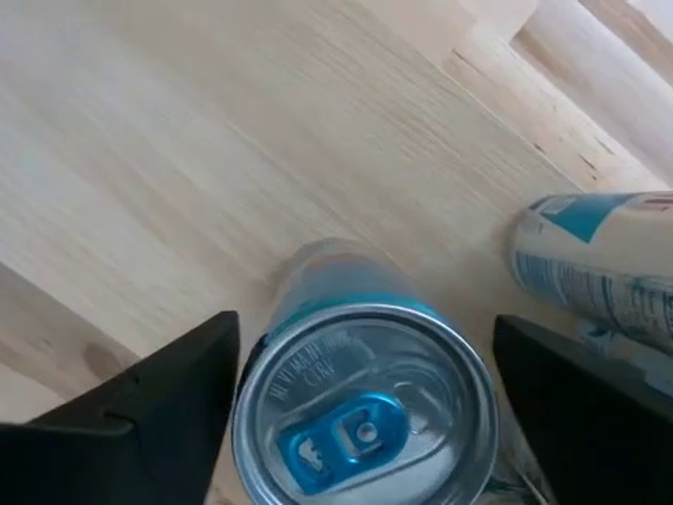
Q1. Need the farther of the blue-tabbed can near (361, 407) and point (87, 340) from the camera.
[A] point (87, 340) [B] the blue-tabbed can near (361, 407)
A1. A

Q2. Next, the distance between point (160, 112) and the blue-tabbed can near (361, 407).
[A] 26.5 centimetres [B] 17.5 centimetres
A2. B

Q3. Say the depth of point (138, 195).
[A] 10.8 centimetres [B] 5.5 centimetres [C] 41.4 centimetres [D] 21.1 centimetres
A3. D

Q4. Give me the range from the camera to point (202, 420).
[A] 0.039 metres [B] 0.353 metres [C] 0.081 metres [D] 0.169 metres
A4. C

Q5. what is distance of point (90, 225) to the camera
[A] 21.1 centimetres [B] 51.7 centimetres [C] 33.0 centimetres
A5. A

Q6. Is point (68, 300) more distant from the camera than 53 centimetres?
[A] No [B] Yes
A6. A

